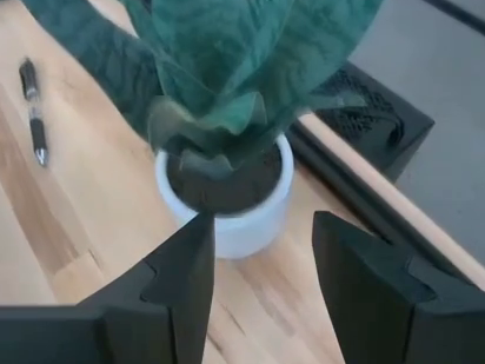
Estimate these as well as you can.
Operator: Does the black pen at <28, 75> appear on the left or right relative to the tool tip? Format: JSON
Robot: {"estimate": "left"}
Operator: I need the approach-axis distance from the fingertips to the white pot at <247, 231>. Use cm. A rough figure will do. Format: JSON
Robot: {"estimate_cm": 13}
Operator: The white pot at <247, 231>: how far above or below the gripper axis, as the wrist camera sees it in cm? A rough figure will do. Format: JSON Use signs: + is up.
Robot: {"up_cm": -8}
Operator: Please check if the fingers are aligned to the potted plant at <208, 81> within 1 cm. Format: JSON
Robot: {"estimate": false}
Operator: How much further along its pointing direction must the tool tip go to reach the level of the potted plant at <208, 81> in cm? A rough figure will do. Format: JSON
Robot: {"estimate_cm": 10}
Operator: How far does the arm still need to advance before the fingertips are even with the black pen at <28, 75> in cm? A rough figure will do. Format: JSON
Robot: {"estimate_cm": 32}
